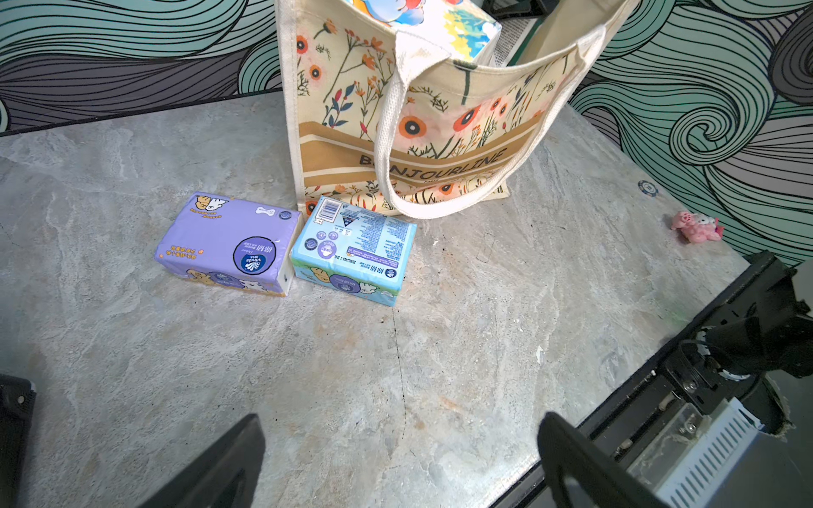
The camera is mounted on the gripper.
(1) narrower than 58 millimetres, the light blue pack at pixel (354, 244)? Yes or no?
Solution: No.
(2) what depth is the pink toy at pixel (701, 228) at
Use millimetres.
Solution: ~511 millimetres.
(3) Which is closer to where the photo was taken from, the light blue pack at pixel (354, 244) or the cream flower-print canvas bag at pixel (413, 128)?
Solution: The cream flower-print canvas bag.
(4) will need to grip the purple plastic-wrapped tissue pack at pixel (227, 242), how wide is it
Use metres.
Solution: ~0.141 metres.
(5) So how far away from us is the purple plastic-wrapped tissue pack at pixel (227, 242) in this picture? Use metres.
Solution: ~0.333 metres.
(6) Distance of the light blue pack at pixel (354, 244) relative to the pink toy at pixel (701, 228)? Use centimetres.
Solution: ~62.1 centimetres.
